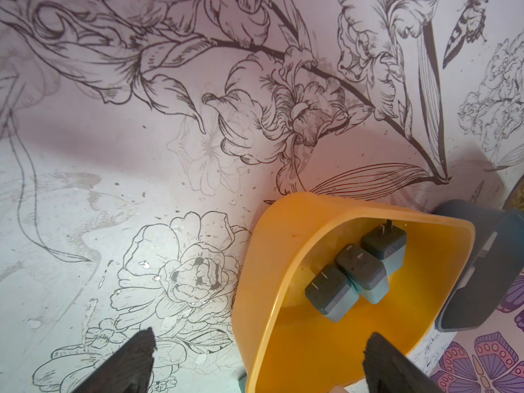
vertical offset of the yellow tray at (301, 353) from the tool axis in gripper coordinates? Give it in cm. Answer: down by 13.2 centimetres
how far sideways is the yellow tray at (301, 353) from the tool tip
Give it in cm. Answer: right by 3.9 centimetres
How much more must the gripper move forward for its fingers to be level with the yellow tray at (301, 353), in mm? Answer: approximately 87 millimetres
